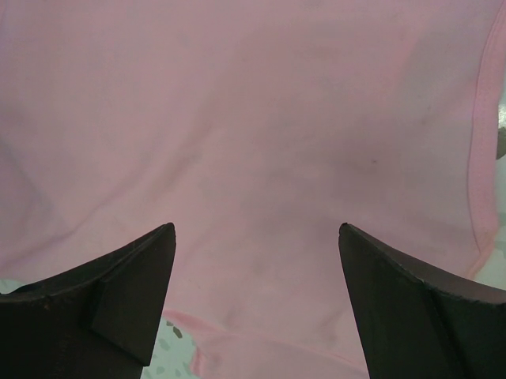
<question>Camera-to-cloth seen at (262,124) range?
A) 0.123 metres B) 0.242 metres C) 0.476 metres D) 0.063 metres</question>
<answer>B) 0.242 metres</answer>
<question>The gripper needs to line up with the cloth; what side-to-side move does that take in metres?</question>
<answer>right: 0.004 metres</answer>
